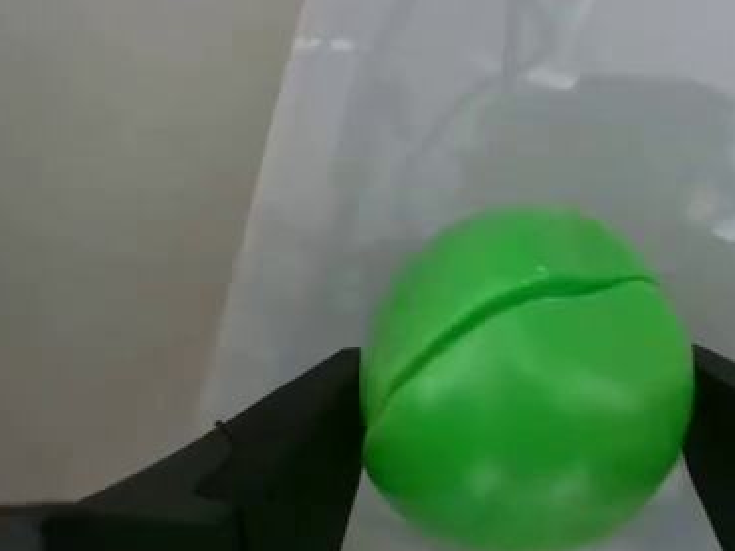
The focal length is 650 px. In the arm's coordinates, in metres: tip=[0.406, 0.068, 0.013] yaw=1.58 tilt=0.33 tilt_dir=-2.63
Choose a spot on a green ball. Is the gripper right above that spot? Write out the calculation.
Green ball: pixel (525, 357)
Spot straight below the gripper: (519, 372)
Error right in the image: about 0.003 m
Error up in the image: about 0.008 m
Image right, in the arm's axes = (cos(yaw), sin(yaw)) = (cos(1.58), sin(1.58)) = (-0.009, 1.000)
Image up, in the arm's axes = (-sin(yaw), cos(yaw)) = (-1.000, -0.009)
Move = error right * image right + error up * image up = 0.003 * (-0.009, 1.000) + 0.008 * (-1.000, -0.009) = (-0.008, 0.003) m
Target = tip + move = (0.406, 0.068) + (-0.008, 0.003) = (0.398, 0.071) m
Length of the move = sqrt((-0.008)^2 + 0.003^2) = 0.009 m
Lined up (within 0.02 m)? 0.009 < 0.02, so yes
